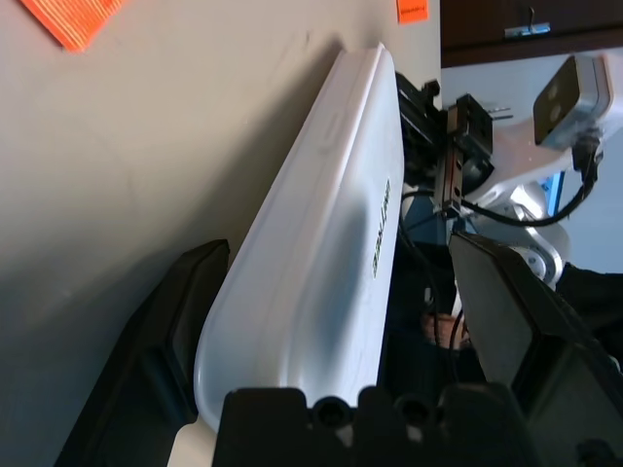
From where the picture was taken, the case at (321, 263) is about 9.8 cm away.
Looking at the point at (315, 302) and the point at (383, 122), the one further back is the point at (383, 122).
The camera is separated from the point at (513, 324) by 8.2 cm.
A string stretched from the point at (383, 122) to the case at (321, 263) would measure 9.8 cm.
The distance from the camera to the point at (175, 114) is 10.4 cm.
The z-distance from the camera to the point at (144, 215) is 9.8 cm.
